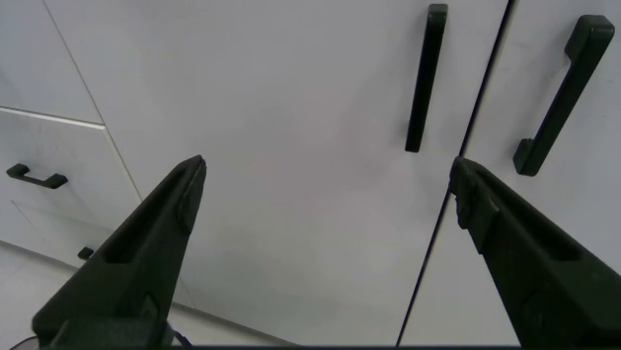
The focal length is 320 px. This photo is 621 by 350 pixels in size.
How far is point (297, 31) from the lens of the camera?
0.766 feet

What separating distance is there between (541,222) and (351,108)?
7.34 inches

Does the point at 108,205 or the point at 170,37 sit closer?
the point at 170,37

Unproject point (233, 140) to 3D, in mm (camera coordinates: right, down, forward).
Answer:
(-78, -34, 324)

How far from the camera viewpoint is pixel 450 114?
23.9 centimetres

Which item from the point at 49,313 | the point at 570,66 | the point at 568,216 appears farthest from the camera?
the point at 568,216

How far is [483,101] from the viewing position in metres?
0.228

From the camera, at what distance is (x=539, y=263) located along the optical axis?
0.076 meters

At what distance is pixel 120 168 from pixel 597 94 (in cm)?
49.8

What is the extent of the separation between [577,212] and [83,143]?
1.821 ft

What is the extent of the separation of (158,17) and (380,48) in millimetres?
185

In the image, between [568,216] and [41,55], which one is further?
[41,55]

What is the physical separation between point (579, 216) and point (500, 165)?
78 mm

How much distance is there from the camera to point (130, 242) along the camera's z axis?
0.269 feet

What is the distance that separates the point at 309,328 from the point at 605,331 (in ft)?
1.740

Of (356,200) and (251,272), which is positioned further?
(251,272)

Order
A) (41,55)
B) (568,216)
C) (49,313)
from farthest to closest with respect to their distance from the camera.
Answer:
(41,55) > (568,216) > (49,313)

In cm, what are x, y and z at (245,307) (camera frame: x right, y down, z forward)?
(-11.8, 24.0, 57.3)

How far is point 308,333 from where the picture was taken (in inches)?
21.53

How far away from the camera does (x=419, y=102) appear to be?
0.215 metres

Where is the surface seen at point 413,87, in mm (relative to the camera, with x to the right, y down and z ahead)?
(75, -63, 233)

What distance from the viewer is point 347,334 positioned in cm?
50.0

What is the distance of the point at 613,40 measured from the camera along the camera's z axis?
0.606 feet
